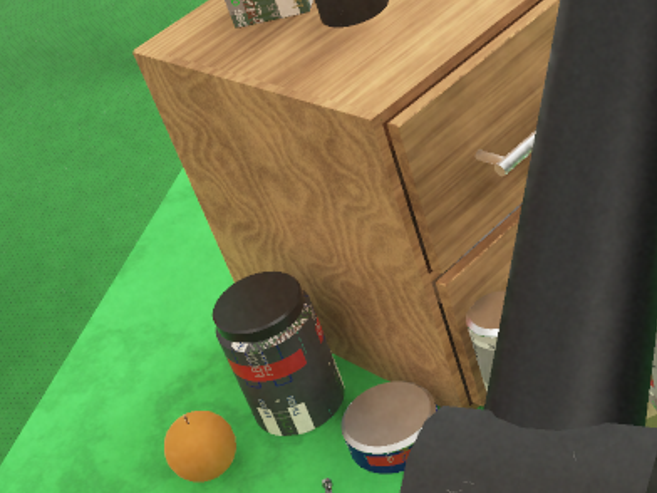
the can near (386, 425) z-depth	100.3 cm
the spot at pixel (488, 32) camera range	91.1 cm
depth of the spot at pixel (223, 314)	103.0 cm
estimated depth of the spot at pixel (413, 292)	96.1 cm
the spot at pixel (277, 426) range from camera	106.6 cm
